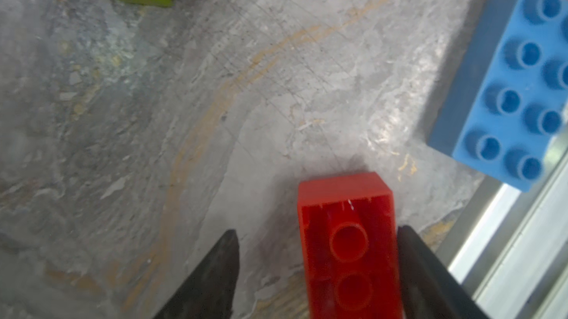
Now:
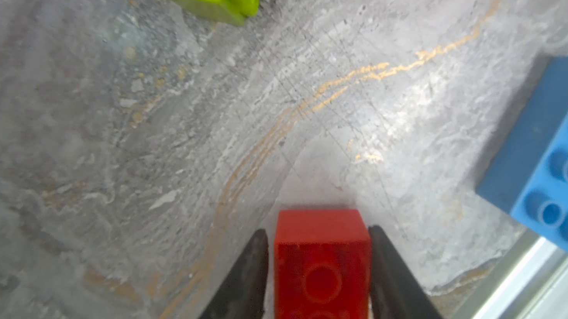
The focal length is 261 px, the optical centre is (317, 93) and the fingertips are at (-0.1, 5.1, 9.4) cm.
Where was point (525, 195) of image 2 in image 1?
[465, 135]
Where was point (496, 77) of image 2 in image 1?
[432, 25]
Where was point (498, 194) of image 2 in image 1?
[443, 141]
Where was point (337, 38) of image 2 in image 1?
[266, 7]
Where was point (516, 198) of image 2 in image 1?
[456, 140]
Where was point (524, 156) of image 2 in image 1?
[464, 99]
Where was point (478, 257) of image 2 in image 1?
[439, 211]
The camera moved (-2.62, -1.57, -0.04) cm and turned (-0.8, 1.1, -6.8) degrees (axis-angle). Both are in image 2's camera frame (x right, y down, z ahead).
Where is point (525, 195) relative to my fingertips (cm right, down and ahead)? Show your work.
Same point in image 1: (465, 135)
Lens distortion: small
Without the rotation = (465, 135) rotated by (0.8, -1.1, 6.8) degrees = (452, 148)
Shift in x = 452 - 525 = -73 px
Pixels from centre = 452 - 317 = 135 px
Depth = (focal length * move right - pixels from centre * move ahead) / shift = (261 * (-2.62) - 135 * (-0.04)) / (-73) = (-683.82 - (-5.4)) / (-73) = -678.42 / (-73) = 9.3 cm
Right of the camera ≈ 7.5 cm
Down from the camera ≈ 3.4 cm
Offset = (right, down, depth) - fingertips = (7.5, 3.4, 9.3) - (-0.1, 5.1, 9.4) = (7.6, -1.7, -0.1) cm
Is that point where the fingertips would close? no
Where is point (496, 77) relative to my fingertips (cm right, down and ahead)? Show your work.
Same point in image 1: (432, 25)
Lens distortion: small
Without the rotation = (432, 25) rotated by (0.8, -1.1, 6.8) degrees = (434, 35)
Shift in x = 434 - 496 = -62 px
Pixels from centre = 434 - 317 = 117 px
Depth = (focal length * move right - pixels from centre * move ahead) / shift = (261 * (-2.62) - 117 * (-0.04)) / (-62) = (-683.82 - (-4.68)) / (-62) = -679.14 / (-62) = 11.0 cm
Right of the camera = (x - centre x) * depth / focal length = (496 - 317) * 11.0 / 261 = 7.5 cm
Down from the camera = (y - centre y) * depth / focal length = (77 - 93) * 11.0 / 261 = -0.7 cm
Offset = (right, down, depth) - fingertips = (7.5, -0.7, 11.0) - (-0.1, 5.1, 9.4) = (7.6, -5.8, 1.6) cm
Is that point where the fingertips would close? no
